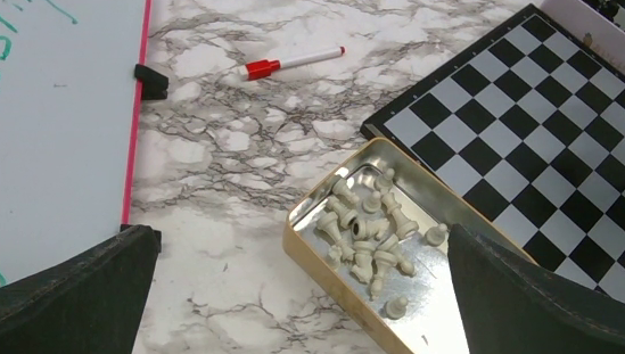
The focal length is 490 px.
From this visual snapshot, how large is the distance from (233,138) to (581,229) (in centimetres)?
31.7

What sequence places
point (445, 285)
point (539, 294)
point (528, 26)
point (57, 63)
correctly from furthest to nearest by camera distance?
point (528, 26) > point (445, 285) > point (57, 63) > point (539, 294)

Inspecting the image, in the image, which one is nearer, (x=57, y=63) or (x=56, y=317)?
(x=56, y=317)

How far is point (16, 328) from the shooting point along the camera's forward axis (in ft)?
0.267

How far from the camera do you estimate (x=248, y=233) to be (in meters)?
0.403

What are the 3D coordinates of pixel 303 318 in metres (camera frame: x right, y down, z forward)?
(-0.007, 0.107, 0.377)

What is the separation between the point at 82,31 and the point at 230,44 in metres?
0.145

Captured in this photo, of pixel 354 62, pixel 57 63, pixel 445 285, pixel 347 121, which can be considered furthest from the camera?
pixel 354 62

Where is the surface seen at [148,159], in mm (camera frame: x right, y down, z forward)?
(-140, -15, 424)

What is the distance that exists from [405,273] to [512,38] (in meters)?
0.299

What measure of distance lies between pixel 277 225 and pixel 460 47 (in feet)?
0.955

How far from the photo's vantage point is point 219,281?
38.2 cm

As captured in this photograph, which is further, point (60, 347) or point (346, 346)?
point (346, 346)

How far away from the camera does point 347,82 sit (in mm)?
490

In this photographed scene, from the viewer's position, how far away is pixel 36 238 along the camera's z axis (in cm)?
30.8

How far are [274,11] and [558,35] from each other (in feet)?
1.032

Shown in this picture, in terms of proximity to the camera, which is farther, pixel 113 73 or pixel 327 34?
pixel 327 34

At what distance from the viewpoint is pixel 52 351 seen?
9.2 cm

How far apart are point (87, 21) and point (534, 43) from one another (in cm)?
44.2

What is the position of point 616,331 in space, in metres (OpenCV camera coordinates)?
(0.044, 0.022, 0.069)

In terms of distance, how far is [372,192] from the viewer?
0.423m

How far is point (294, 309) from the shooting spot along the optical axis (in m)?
0.379

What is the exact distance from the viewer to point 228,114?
1.494ft
